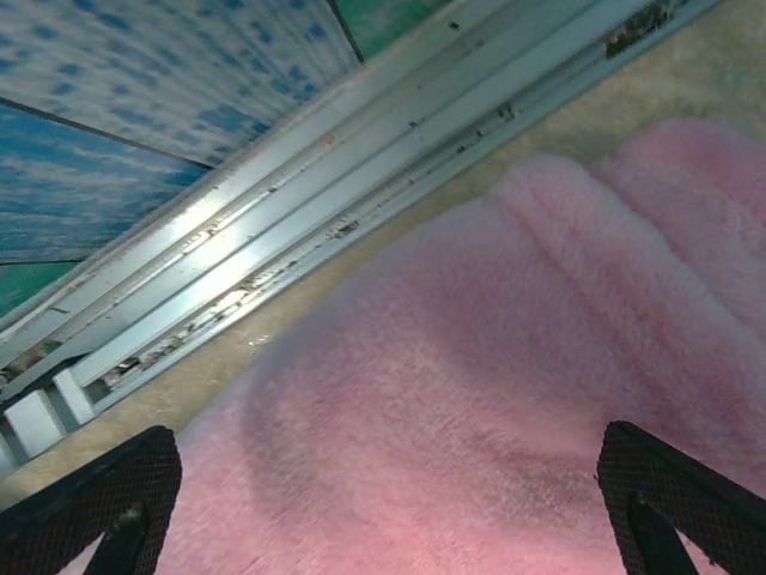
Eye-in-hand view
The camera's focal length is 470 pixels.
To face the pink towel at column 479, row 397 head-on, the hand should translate 20 millimeters to the right and 4 millimeters up.
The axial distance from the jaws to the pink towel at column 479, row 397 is 12 millimeters.
